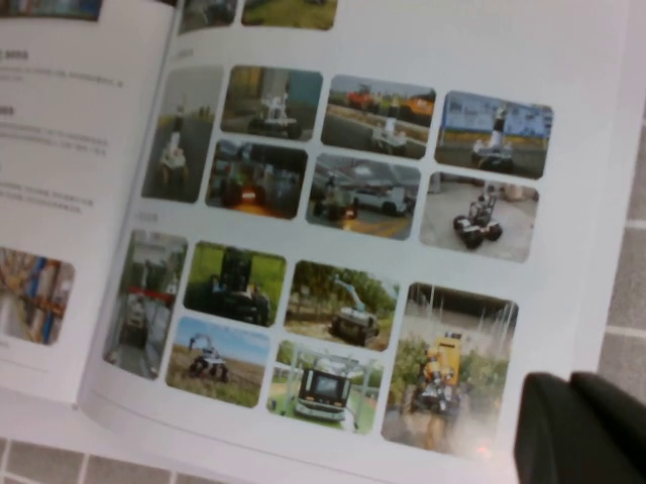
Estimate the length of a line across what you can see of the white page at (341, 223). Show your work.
Physical span ≈ 19.9 cm
Edges: (137, 186), (611, 272)
Span in the image = √((611 - 137)² + (272 - 186)²) = 482 px
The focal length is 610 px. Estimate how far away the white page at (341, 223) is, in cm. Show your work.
Depth = focal length · physical span / span in the image = 610 · 19.9 / 482 = 25.2 cm
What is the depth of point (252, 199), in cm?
24.0
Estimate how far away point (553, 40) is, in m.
0.234
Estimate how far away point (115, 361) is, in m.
0.261
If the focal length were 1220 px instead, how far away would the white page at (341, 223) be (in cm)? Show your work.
Depth = focal length · physical span / span in the image = 1220 · 19.9 / 482 = 50.4 cm
